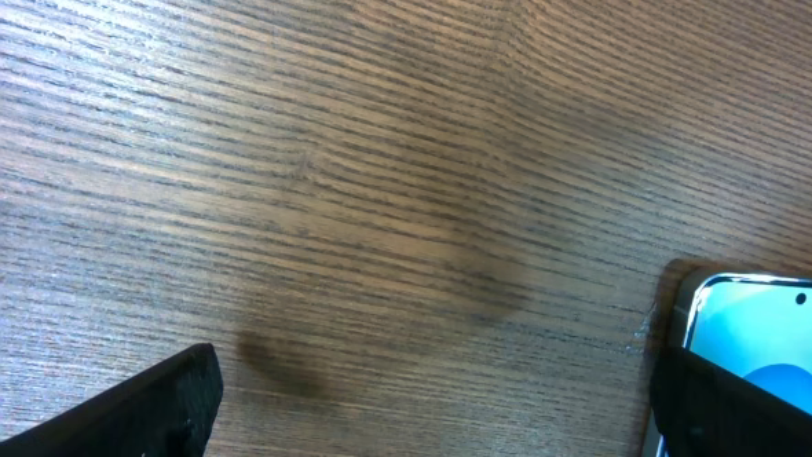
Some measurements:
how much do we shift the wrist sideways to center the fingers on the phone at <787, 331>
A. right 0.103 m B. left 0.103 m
A. right 0.103 m
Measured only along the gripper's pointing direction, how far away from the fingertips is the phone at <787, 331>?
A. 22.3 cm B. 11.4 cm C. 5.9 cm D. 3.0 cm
D. 3.0 cm
